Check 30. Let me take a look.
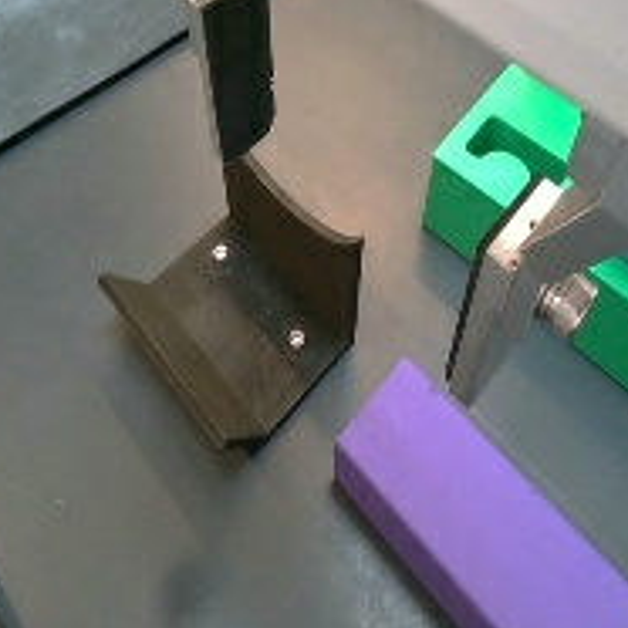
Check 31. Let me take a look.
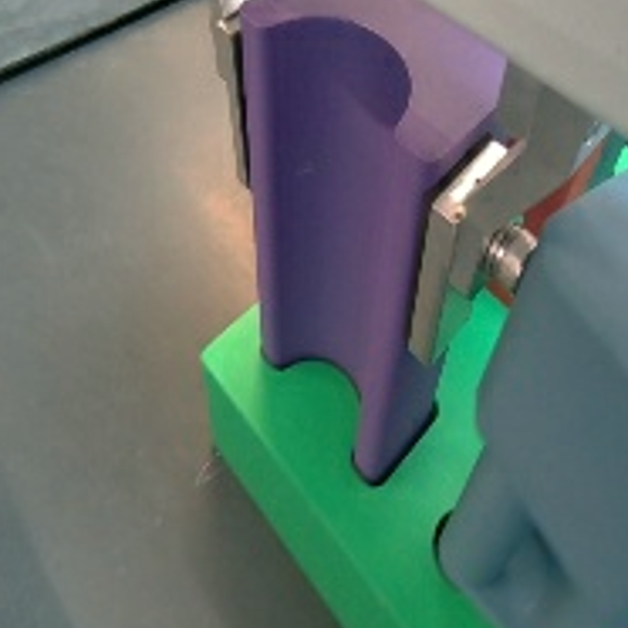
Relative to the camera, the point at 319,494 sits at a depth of 6.8 in.
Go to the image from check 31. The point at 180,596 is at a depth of 8.0 in.
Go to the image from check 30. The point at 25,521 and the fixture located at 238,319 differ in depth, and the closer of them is the point at 25,521.
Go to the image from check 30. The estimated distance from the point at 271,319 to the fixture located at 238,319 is 0.9 in.
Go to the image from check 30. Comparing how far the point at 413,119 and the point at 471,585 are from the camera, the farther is the point at 413,119.
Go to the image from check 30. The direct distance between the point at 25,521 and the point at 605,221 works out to 12.0 in.
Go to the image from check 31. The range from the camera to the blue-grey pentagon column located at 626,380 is 3.3 in.
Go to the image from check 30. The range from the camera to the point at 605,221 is 3.7 in.
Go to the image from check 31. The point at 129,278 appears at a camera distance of 11.0 in.
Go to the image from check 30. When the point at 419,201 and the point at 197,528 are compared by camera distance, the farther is the point at 419,201.
